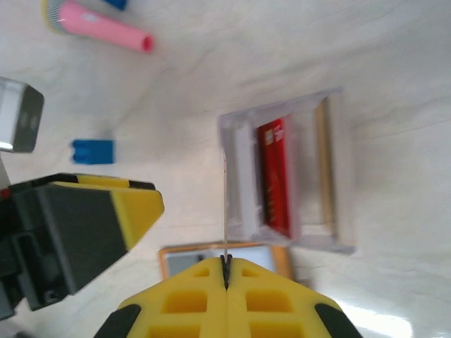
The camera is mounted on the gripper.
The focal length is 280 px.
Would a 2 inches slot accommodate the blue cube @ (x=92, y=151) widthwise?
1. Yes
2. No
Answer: 1.
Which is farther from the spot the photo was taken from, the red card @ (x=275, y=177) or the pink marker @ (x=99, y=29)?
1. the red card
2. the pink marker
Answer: 2.
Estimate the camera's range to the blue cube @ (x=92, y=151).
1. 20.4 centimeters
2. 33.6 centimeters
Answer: 2.
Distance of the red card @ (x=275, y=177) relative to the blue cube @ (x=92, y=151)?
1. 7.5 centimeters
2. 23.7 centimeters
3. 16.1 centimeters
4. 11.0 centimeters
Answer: 2.
